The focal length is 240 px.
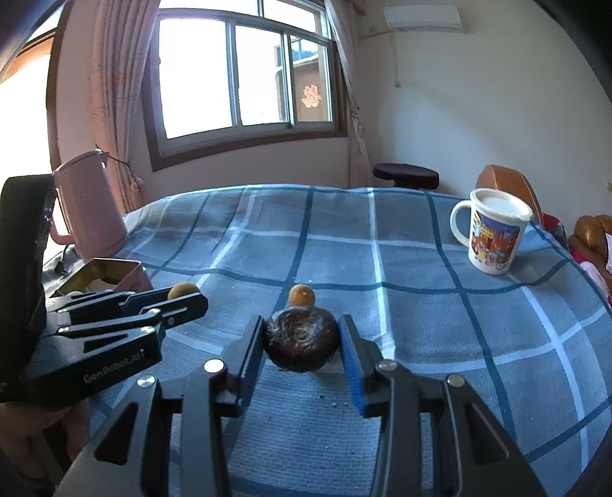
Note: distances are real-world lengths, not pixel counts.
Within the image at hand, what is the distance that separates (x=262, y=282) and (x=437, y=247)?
0.256 meters

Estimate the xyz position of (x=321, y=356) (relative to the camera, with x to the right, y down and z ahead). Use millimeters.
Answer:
(10, 43, 101)

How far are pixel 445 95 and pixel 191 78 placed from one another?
7.023 ft

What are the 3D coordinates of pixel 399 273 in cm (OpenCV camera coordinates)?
(12.0, 1.4, 25.9)

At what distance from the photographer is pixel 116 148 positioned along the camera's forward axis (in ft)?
2.366

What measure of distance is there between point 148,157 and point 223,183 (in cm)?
51.2

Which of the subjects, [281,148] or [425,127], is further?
[425,127]

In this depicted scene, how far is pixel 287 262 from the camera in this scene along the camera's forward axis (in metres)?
0.302

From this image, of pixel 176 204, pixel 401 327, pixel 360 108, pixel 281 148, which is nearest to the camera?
pixel 401 327

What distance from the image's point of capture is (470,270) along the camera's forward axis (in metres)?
0.254

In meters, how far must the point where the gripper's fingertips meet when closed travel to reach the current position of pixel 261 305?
0.115

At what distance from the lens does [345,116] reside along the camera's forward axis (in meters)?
2.005

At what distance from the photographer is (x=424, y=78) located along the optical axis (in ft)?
4.926

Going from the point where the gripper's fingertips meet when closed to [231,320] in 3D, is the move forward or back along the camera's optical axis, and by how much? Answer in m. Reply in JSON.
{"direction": "forward", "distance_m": 0.090}

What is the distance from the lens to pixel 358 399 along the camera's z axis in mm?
69

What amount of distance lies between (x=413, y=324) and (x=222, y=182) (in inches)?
54.49

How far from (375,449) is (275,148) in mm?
1735

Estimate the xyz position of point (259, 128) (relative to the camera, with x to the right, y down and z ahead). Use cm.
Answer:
(-27.9, -95.3, 146.2)

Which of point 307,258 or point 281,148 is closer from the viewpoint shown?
point 307,258

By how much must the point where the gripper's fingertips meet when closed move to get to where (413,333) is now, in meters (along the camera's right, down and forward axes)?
(0.101, 0.028, 0.055)

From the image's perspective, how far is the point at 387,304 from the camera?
0.213 meters

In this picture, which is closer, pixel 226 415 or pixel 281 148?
pixel 226 415

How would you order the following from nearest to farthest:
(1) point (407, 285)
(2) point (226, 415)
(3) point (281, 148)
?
1. (2) point (226, 415)
2. (1) point (407, 285)
3. (3) point (281, 148)

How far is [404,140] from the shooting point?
2.009m

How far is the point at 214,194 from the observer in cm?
43.2

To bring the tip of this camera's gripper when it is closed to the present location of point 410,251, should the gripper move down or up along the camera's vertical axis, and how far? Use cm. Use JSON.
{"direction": "up", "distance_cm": 5.0}

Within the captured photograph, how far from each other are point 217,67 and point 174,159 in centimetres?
71.8
